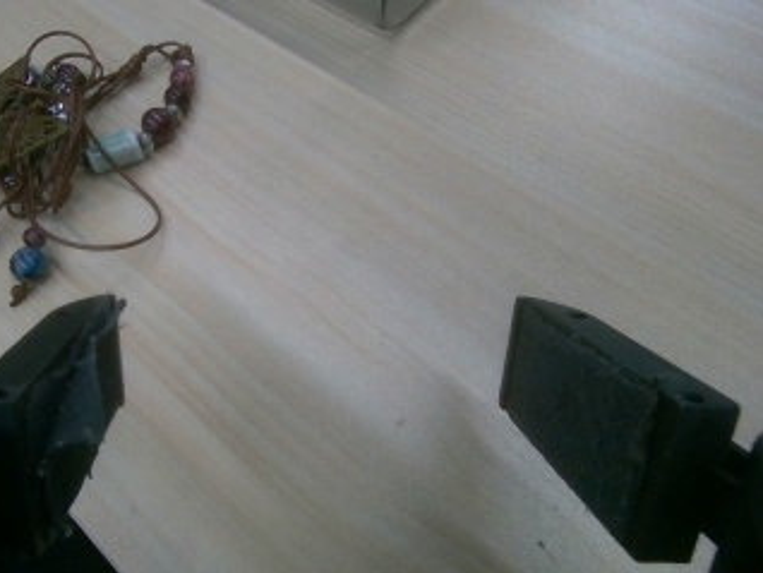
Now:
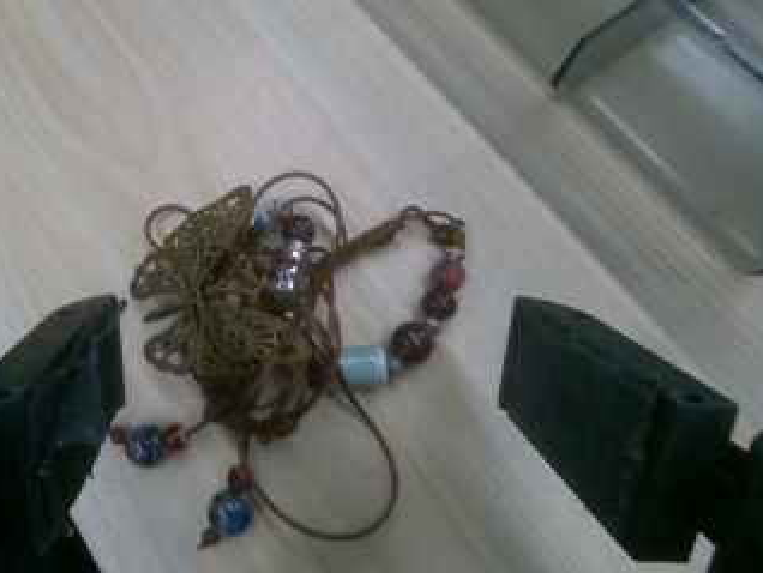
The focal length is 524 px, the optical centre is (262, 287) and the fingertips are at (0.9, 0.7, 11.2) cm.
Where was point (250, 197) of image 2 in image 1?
[25, 56]
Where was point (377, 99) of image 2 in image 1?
out of view
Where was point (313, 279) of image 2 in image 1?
[81, 101]
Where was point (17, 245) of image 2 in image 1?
out of view
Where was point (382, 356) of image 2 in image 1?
[133, 132]
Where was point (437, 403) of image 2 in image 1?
[192, 167]
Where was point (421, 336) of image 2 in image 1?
[163, 115]
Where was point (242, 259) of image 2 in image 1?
[21, 91]
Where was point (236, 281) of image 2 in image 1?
[18, 110]
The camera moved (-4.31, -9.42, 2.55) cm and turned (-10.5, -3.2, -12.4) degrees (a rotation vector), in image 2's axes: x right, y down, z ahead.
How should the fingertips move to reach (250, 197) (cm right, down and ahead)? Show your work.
Match in image 1: (25, 56)
Lens distortion: small
Corrected for the turn = (25, 56) rotated by (10.5, 3.2, 12.4) degrees = (105, -112)
Disparity in y = -112 − 197 = -309 px
Pixels from centre = -112 − 287 = -399 px
Depth = (focal length × move down − pixels from centre × move ahead) / disparity = (524 × (-9.42) − (-399) × 2.55) / (-309) = (-4936.08 − (-1017.45)) / (-309) = -3918.63 / (-309) = 12.7 cm
Right of the camera = (x − centre x) × depth / focal length = (250 − 262) × 12.7 / 524 = -0.3 cm
Down from the camera = (y − centre y) × depth / focal length = (197 − 287) × 12.7 / 524 = -2.2 cm
From the fingertips = (right, down, depth) − fingertips = (-0.3, -2.2, 12.7) − (0.9, 0.7, 11.2) = (-1.2, -2.9, 1.5) cm
Between the fingers? no
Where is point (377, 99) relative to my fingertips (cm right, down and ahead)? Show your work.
Match in image 1: out of view, so can't triangulate
Estimated depth ≈ 14.2 cm
Right of the camera = (x − centre x) × depth / focal length = (377 − 262) × 14.2 / 524 = 3.1 cm
Down from the camera = (y − centre y) × depth / focal length = (99 − 287) × 14.2 / 524 = -5.1 cm
From the fingertips = (right, down, depth) − fingertips = (3.1, -5.1, 14.2) − (0.9, 0.7, 11.2) = (2.2, -5.8, 3.0) cm
Between the fingers? no
